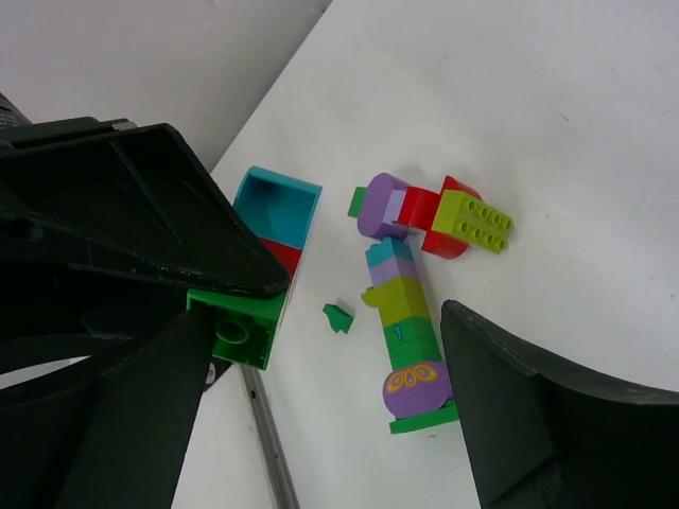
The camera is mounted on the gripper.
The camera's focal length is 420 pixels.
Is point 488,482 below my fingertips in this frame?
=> yes
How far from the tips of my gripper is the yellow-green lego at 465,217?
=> approx. 18.6 cm
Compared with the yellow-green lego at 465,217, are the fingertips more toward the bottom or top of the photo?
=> bottom
